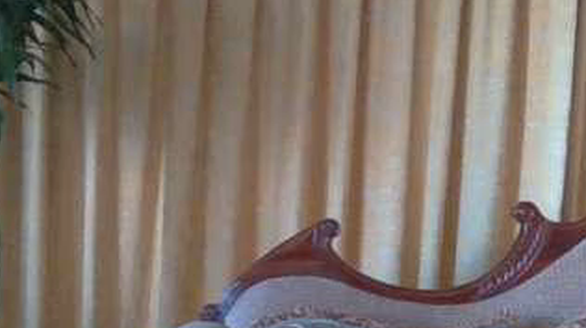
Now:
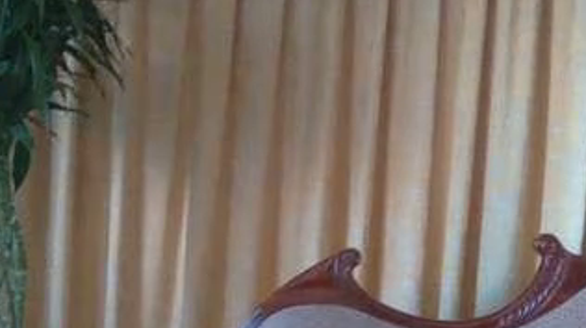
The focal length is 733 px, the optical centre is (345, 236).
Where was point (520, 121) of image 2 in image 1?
[498, 88]
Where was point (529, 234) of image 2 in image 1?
[508, 201]
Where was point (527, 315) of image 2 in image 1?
[507, 283]
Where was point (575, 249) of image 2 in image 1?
[554, 216]
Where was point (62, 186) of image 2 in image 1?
[34, 159]
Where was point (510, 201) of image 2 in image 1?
[489, 168]
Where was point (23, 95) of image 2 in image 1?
out of view
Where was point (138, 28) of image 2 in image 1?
out of view
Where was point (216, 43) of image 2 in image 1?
[189, 11]
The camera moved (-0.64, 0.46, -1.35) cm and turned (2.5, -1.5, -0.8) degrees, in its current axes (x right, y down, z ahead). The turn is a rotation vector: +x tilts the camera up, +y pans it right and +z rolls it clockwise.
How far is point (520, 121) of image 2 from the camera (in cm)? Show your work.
Same point in image 1: (498, 88)
Lens distortion: small
Corrected for the turn = (498, 88) rotated by (-2.5, 1.5, 0.8) degrees = (519, 123)
Disparity in y = 123 − 121 = 2 px, too small to triangulate
Depth ≈ 256.6 cm
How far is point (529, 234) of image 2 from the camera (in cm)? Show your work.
Same point in image 1: (508, 201)
Lens distortion: small
Corrected for the turn = (508, 201) rotated by (-2.5, 1.5, 0.8) degrees = (528, 235)
Disparity in x = 528 − 529 = -1 px, too small to triangulate
Depth ≈ 256.9 cm
